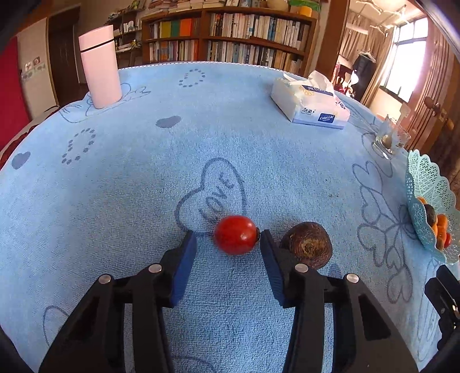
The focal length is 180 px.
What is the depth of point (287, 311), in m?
0.097
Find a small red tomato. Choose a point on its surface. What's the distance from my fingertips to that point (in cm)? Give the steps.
Where the fingertips would meet: at (227, 235), depth ~ 13.1 cm
Small red tomato: at (235, 233), depth ~ 10.9 cm
Forward = object depth - fingertip depth = 10.9 - 13.1 = -2.2 cm
Right of the fingertips ~ 0.5 cm
Down from the fingertips ~ -0.7 cm
Distance = sqrt(forward**2 + right**2 + down**2) = sqrt((-2.2)**2 + 0.5**2 + (-0.7)**2) = 2.4 cm
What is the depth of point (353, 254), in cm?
12.7
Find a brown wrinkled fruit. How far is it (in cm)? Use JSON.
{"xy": [307, 240], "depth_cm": 11.3}
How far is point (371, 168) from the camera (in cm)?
20.4
